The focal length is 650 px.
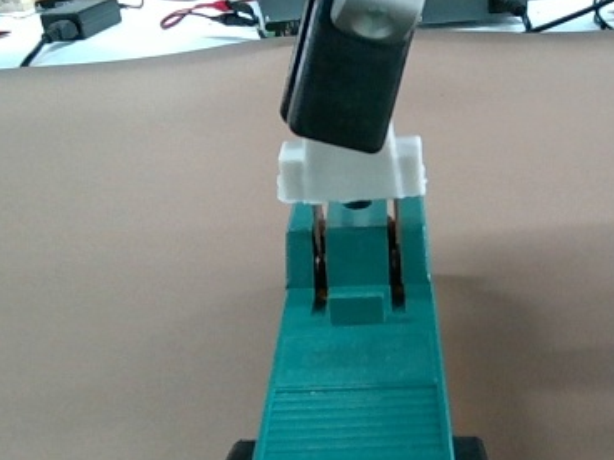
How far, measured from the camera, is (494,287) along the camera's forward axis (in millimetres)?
226

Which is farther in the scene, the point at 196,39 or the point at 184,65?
the point at 196,39

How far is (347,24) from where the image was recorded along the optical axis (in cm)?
14.6

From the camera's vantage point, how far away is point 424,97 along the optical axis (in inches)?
16.72

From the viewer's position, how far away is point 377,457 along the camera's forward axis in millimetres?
129

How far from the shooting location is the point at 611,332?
0.640 feet

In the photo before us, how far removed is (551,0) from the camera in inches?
28.83

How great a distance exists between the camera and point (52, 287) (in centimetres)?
26.8

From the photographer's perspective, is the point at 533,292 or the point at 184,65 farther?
the point at 184,65

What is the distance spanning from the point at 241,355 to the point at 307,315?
0.049 metres

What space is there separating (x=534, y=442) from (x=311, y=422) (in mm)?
64

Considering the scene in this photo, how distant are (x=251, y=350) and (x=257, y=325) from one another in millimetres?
13

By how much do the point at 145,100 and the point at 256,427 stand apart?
0.353m

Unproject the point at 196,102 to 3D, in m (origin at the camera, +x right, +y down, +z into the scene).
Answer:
(-0.076, -0.090, 0.470)

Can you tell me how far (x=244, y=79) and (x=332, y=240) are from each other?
0.358 m

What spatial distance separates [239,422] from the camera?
0.612 ft

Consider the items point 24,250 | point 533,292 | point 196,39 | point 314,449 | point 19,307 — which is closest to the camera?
point 314,449

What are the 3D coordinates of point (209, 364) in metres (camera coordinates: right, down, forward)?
(-0.030, 0.043, 0.211)

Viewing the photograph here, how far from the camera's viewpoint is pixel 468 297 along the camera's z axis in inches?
8.77

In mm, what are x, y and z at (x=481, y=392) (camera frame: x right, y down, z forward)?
(50, 47, 181)

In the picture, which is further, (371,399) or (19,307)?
(19,307)

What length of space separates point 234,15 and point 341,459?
2.117 ft

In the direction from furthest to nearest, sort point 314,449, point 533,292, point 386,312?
point 533,292 > point 386,312 > point 314,449
